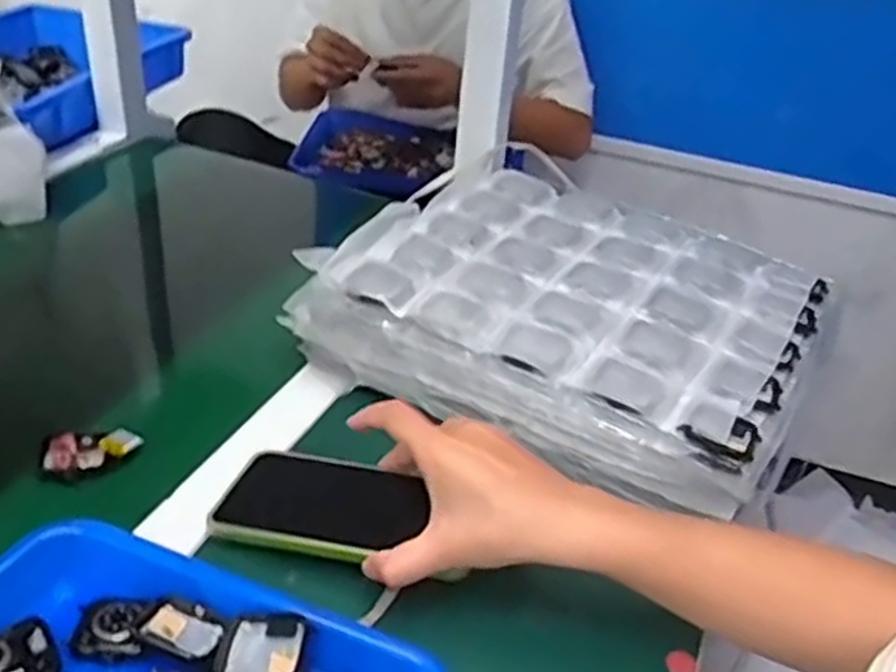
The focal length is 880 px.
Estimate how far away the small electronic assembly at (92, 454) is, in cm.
56.3
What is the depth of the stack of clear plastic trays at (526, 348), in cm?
66.7
